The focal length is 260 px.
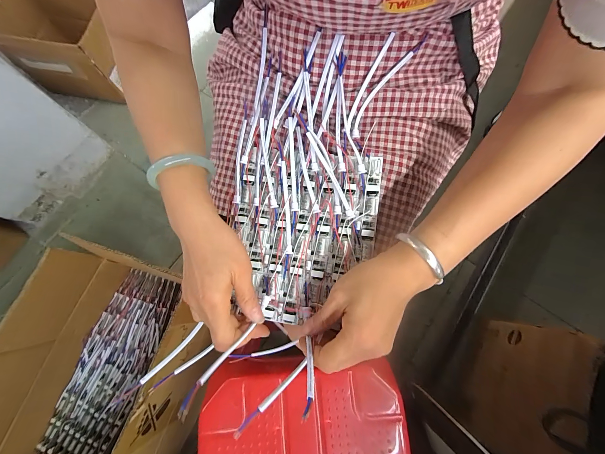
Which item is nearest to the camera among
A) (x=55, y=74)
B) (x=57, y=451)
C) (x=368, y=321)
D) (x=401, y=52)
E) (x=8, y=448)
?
(x=368, y=321)

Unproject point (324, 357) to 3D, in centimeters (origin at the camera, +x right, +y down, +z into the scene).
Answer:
(2.0, 11.6, 22.8)

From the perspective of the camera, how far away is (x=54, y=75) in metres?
0.94

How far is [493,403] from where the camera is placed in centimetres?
66.5

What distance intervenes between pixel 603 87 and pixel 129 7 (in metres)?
0.41

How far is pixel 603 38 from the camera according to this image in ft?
0.59

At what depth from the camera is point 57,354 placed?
563mm

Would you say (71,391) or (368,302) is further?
(71,391)

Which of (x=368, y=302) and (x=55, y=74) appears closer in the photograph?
(x=368, y=302)

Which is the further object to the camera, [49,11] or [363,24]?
[49,11]

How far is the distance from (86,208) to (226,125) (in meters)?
0.91

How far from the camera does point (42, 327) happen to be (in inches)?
19.80

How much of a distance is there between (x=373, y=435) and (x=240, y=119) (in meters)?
0.46

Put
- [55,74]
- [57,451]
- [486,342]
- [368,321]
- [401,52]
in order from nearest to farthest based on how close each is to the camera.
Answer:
[368,321] < [401,52] < [57,451] < [486,342] < [55,74]

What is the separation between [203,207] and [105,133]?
1.07 meters

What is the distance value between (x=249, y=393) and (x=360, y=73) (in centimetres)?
43.8

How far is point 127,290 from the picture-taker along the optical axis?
2.198ft

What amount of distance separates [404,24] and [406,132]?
0.389 feet

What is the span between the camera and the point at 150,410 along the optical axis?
0.44 metres

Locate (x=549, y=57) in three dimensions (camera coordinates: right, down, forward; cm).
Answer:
(20.6, -14.1, 21.5)

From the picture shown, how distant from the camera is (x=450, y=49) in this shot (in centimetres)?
30.2

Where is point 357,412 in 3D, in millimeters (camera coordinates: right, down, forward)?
(74, 250, 347)

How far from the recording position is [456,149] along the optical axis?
37.8cm
